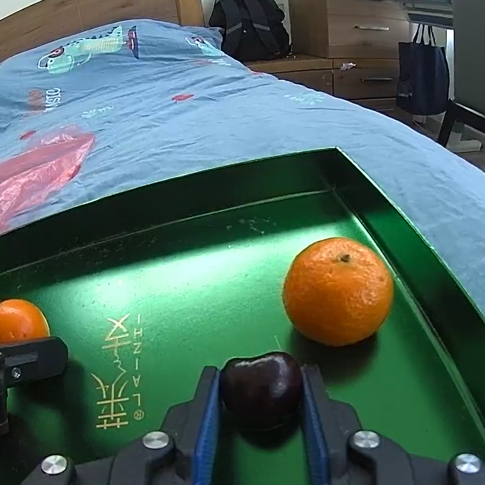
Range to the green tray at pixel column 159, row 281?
Estimated at 7.2 inches.

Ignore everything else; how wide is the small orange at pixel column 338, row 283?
That'd be about 1.7 inches.

